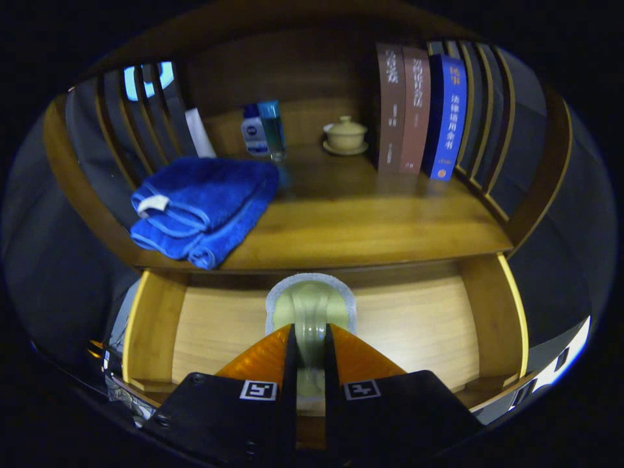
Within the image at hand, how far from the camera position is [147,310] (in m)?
0.217

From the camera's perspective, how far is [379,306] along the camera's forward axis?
0.282 metres

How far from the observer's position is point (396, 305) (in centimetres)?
27.9

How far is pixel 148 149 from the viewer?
25.1cm

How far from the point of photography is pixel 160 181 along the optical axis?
0.787 feet

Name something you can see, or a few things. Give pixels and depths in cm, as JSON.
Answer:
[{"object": "folded blue towel", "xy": [199, 208], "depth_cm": 20.8}, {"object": "drawer", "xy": [417, 325], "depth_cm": 25.4}, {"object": "saucer", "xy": [346, 152], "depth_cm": 35.7}, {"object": "countertop", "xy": [359, 227], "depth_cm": 24.1}]

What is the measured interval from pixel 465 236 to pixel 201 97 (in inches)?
22.26

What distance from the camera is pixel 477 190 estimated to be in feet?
0.842

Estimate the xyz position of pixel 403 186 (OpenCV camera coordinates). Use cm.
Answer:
(13.6, -8.2, 29.1)

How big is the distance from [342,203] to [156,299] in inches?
12.58

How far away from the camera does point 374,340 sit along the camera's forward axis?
24.8 centimetres

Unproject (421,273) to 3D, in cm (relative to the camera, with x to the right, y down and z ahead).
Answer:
(17.9, 7.2, 31.0)

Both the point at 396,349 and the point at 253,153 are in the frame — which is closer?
the point at 396,349

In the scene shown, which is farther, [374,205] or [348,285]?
[348,285]

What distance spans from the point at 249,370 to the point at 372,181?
0.309m

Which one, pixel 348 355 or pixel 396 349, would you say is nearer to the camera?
pixel 348 355

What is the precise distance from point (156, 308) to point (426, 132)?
507 mm

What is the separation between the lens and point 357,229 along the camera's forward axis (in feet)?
0.781
